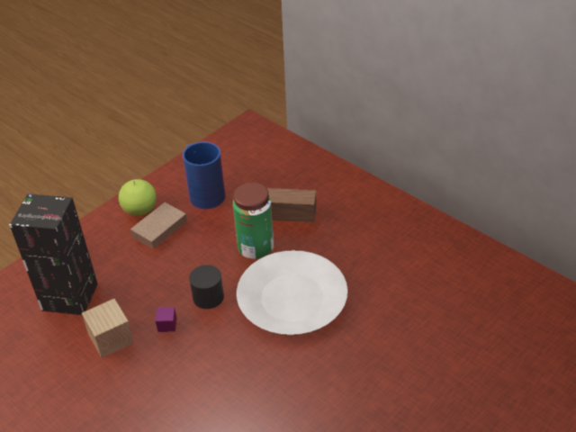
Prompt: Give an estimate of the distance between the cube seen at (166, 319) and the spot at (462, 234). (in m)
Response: 0.54 m

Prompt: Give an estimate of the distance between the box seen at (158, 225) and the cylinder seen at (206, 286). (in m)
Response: 0.21 m

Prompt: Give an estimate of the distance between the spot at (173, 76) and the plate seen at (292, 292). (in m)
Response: 2.22 m

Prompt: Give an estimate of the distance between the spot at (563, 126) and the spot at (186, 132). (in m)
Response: 1.96 m

